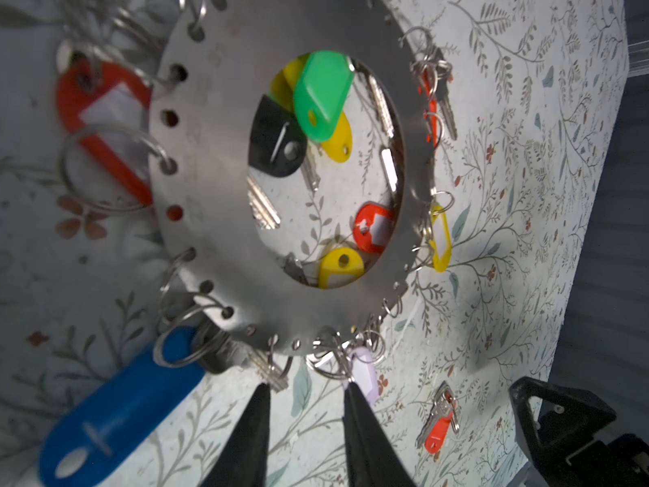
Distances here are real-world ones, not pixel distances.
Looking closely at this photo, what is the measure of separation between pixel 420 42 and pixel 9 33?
6.28 inches

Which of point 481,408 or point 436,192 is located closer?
point 436,192

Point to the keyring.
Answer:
(211, 169)

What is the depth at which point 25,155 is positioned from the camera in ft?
0.20

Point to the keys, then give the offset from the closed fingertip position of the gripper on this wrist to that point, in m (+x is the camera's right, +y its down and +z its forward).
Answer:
(436, 425), offset (0.101, 0.092, 0.143)

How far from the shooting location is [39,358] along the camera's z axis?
0.07 metres

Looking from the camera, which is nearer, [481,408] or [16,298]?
[16,298]

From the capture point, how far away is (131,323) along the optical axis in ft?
0.26

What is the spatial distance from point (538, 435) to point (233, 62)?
29.8 centimetres

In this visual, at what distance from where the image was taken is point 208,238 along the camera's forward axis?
8.3 centimetres

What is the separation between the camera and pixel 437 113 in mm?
166

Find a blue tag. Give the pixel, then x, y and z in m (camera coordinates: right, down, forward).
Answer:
[118, 413], at (-0.059, 0.046, 0.074)

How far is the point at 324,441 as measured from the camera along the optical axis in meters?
0.15

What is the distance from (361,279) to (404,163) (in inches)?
2.31

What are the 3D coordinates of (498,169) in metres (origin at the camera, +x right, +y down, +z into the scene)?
(0.143, -0.057, 0.237)

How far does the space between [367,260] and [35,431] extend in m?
0.13

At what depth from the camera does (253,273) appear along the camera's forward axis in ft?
0.31

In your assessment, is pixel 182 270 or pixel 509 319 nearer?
pixel 182 270

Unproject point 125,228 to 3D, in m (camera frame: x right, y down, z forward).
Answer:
(-0.058, -0.004, 0.075)

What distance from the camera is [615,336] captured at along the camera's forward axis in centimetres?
53.2
